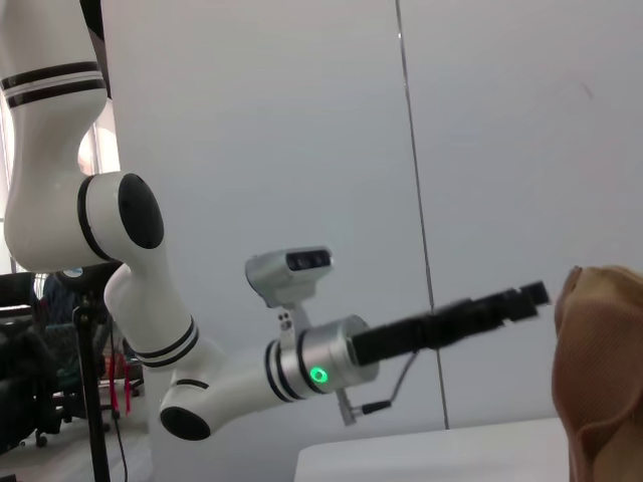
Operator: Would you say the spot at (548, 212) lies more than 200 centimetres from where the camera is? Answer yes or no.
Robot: No.
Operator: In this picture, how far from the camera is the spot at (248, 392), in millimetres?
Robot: ~527 millimetres.
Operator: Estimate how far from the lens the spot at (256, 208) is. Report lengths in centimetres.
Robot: ~82.2 centimetres.
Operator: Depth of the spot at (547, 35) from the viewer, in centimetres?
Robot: ~80.9 centimetres.
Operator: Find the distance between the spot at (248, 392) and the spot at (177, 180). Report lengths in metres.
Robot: ~0.394 metres.
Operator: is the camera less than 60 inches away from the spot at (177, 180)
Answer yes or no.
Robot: Yes.
